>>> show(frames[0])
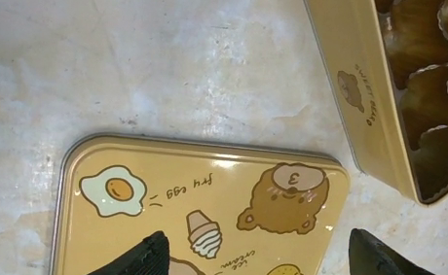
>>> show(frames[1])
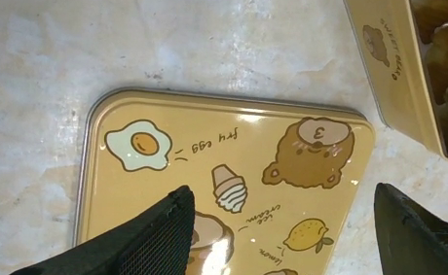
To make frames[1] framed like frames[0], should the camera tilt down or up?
Up.
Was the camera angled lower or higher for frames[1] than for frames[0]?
Lower.
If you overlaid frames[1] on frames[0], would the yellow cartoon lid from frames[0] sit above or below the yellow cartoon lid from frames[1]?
Below.
